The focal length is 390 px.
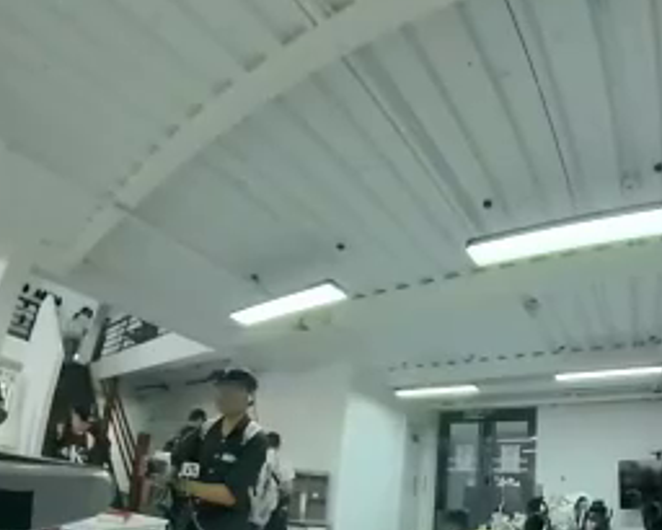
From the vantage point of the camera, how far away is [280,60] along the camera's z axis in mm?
1715

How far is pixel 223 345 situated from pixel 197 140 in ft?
10.590

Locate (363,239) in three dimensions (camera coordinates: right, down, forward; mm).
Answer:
(225, -187, 2893)

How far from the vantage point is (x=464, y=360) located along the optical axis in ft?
15.204

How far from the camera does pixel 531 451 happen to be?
4.146 metres

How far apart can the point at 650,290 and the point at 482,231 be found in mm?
1586

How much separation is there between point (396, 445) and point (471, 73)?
497.2 cm

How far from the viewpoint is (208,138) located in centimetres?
203.9

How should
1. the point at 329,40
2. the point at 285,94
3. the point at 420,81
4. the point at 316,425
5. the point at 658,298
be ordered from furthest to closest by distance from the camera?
the point at 316,425 > the point at 658,298 > the point at 285,94 > the point at 420,81 > the point at 329,40

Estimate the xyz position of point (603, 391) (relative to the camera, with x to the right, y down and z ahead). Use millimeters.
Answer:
(3455, 1485, 4018)

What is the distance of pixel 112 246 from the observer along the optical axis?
3.501m

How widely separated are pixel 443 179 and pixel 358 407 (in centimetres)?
354.0

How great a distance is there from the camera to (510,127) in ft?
6.033

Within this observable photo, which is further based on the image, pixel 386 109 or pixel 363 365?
pixel 363 365

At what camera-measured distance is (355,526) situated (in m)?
4.155

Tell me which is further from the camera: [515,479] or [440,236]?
[515,479]

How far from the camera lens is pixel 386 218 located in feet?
8.669

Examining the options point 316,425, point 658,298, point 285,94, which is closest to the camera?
point 285,94

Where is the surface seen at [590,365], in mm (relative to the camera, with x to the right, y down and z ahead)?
(2852, 1004, 3613)

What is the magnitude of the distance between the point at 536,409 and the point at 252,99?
4.744 m

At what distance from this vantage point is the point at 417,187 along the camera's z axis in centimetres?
234.7

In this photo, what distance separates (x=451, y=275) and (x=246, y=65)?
200.6cm

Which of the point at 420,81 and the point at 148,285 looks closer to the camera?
the point at 420,81
